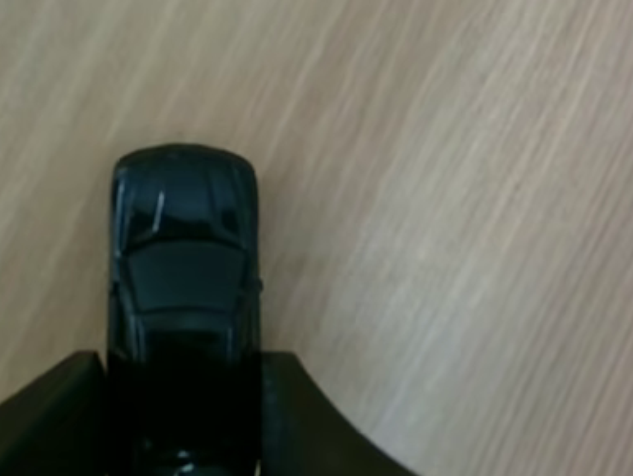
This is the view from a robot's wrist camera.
Question: Give the pixel coordinates of the small black toy car.
Answer: (x=182, y=297)

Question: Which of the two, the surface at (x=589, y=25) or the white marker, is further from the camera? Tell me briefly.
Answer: This photo doesn't show any white marker.

